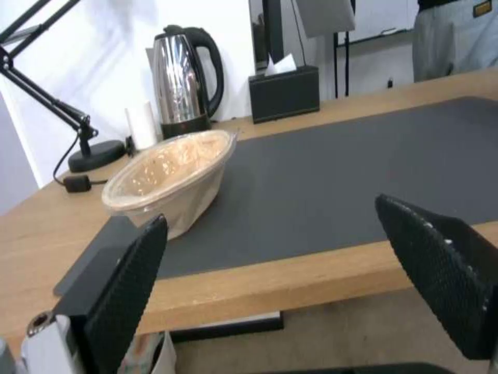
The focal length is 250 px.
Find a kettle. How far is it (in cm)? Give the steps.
Position in the image: (185, 108)
Endpoints: (154, 84), (223, 75)
Size in the image = √((223 − 154)² + (84 − 75)²) = 70 px
Actual size ≈ 20.0 cm
Distance from the camera = focal length × actual size / size in the image = 250 × 20.0 / 70 = 71.4 cm
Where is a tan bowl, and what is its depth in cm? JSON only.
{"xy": [184, 191], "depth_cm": 28.0}
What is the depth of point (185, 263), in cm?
27.7
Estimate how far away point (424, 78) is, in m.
1.111
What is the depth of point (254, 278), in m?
0.241
